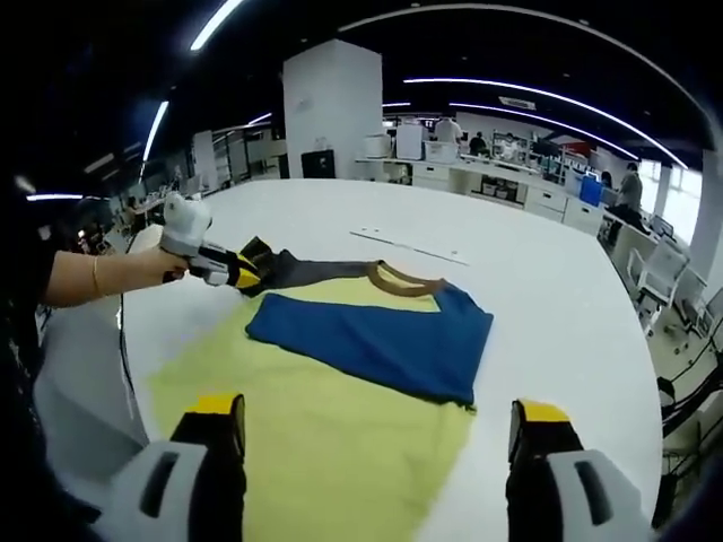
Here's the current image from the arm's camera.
Question: Looking at this photo, would you say the point at 233,136 is nearer to the camera than the point at 429,190?
Answer: No

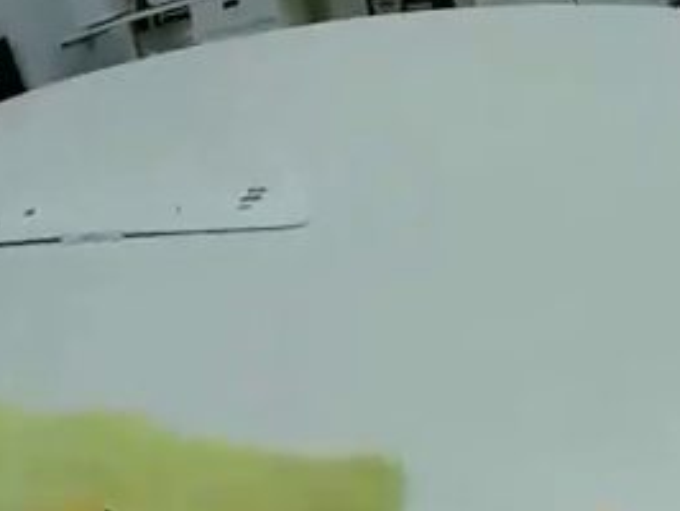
Question: Looking at this photo, would you say the point at 499,463 is nearer to the camera than the point at 474,266?
Answer: Yes

